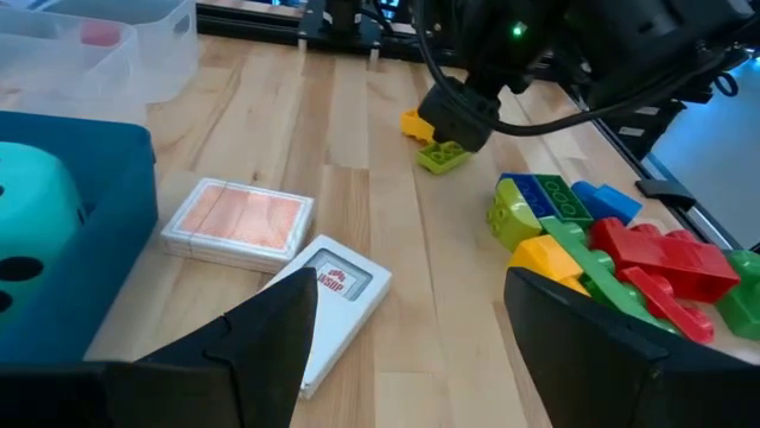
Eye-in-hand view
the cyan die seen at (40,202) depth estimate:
18.2 cm
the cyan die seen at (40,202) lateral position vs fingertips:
17.4 cm left
